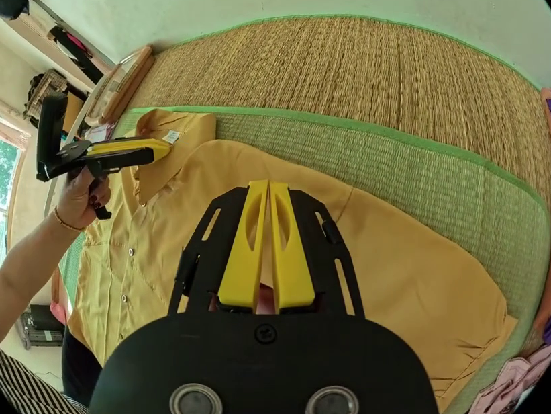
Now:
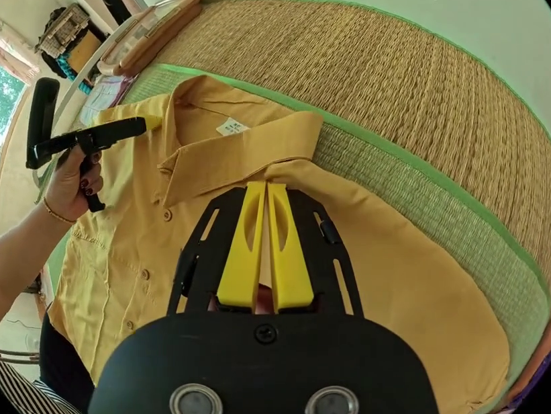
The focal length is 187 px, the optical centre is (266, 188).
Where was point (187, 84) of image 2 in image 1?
[145, 117]
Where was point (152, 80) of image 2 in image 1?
[128, 122]
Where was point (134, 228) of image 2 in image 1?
[125, 217]
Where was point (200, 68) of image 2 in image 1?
[156, 105]
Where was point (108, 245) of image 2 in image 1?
[110, 239]
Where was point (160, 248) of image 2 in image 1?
[139, 220]
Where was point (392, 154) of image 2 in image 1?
[262, 115]
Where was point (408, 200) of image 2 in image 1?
[276, 138]
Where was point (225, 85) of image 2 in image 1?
[169, 112]
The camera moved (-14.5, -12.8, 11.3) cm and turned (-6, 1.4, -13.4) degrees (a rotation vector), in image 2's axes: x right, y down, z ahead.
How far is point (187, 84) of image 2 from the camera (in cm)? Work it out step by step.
In image 1: (145, 117)
Lens distortion: too large to triangulate
Depth ≈ 29.6 cm
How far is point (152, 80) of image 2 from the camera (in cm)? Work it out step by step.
In image 1: (128, 122)
Lens distortion: too large to triangulate
Depth ≈ 42.5 cm
